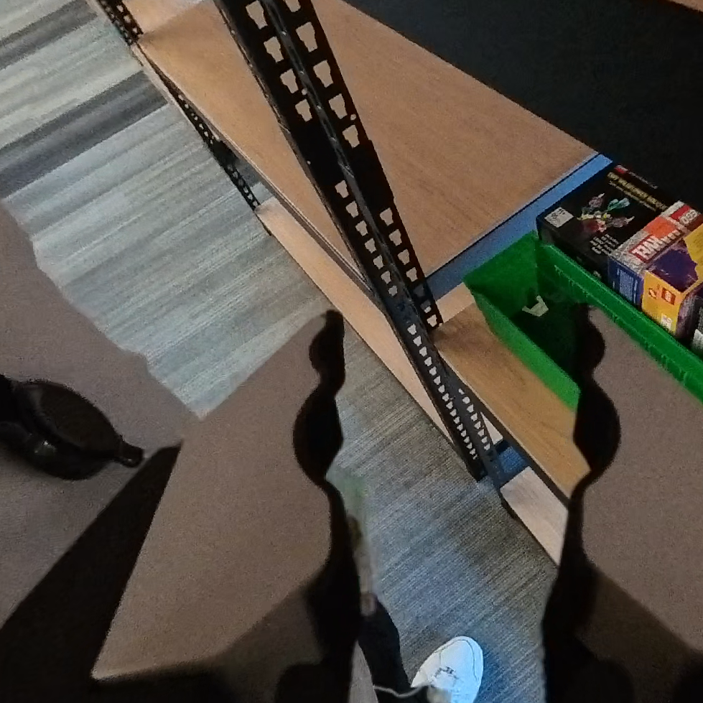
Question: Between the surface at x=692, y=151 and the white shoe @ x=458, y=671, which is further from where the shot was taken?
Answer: the white shoe @ x=458, y=671

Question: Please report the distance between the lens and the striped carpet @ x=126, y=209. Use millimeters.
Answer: 2480 mm

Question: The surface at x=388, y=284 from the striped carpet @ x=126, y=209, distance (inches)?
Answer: 77.7 in

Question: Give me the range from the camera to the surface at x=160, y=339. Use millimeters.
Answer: 1971 mm

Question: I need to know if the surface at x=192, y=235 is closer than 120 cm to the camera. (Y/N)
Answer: N

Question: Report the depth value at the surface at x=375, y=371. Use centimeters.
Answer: 158.4 cm

